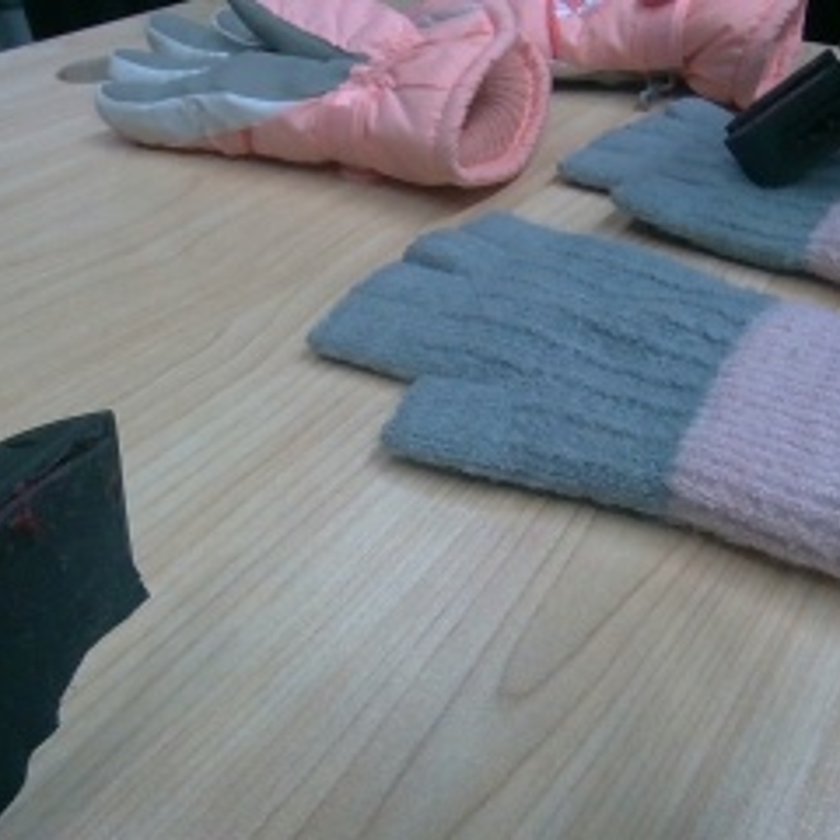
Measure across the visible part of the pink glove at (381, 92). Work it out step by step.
Actual span ≈ 19.1 cm
Opposite edges: (99, 92), (547, 92)
Span in pixels = 547 - 99 = 448 px
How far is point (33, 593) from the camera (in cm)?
7.4
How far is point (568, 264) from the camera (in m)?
0.227
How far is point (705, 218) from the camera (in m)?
0.248
